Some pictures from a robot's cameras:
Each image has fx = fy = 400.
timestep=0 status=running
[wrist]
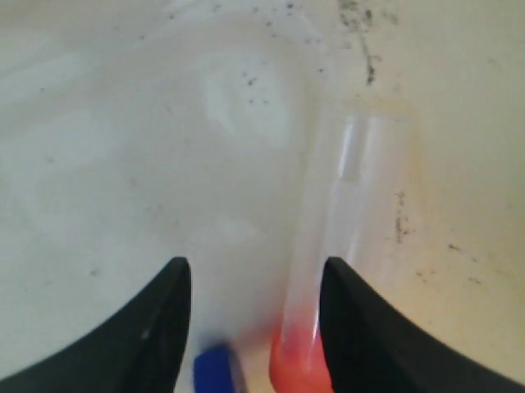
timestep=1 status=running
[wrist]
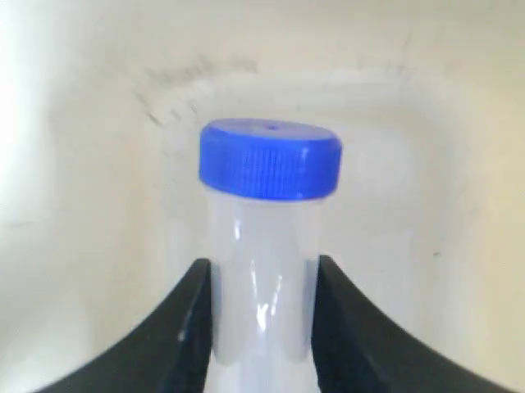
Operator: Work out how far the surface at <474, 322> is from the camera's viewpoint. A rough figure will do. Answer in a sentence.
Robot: The depth of the surface at <474, 322> is 18 cm.
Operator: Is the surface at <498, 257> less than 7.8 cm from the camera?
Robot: nope
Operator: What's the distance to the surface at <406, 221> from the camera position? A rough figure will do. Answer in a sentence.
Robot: The camera sees the surface at <406, 221> at a depth of 18 cm.
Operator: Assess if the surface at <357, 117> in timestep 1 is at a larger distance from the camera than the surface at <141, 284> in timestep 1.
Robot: nope
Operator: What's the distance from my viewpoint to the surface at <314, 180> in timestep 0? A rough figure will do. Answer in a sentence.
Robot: The image puts the surface at <314, 180> in timestep 0 at a depth of 14 cm.
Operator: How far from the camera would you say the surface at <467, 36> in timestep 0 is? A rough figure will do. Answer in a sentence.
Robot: The surface at <467, 36> in timestep 0 is at a depth of 14 cm.
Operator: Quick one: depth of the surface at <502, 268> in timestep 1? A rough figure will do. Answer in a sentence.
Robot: The depth of the surface at <502, 268> in timestep 1 is 18 cm.
